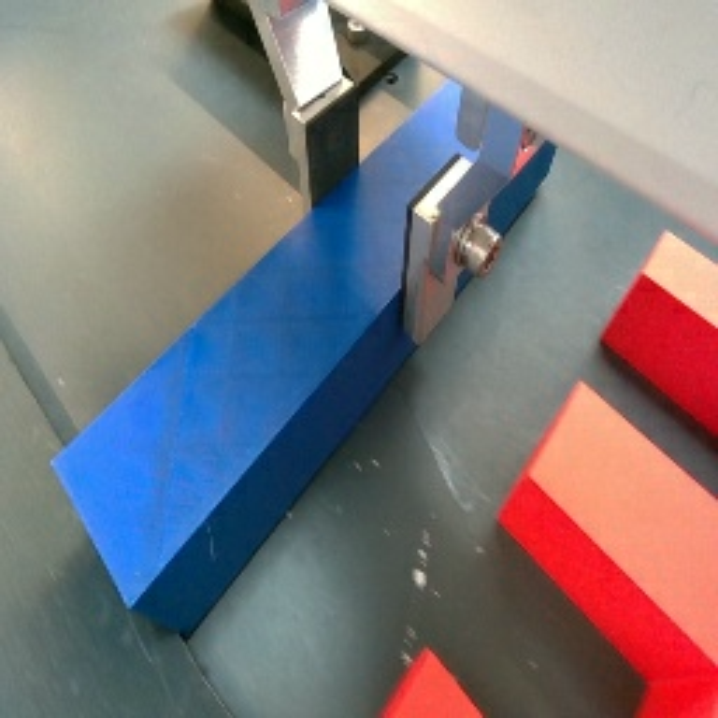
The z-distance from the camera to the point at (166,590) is 4.3 inches.
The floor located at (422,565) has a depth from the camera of 5.3 inches.
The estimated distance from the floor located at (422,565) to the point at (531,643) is 1.4 inches.
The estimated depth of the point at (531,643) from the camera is 5.0 inches.
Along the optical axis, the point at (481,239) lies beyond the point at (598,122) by 2.4 inches.
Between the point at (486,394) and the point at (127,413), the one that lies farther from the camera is the point at (486,394).
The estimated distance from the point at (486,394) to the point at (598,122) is 4.2 inches.
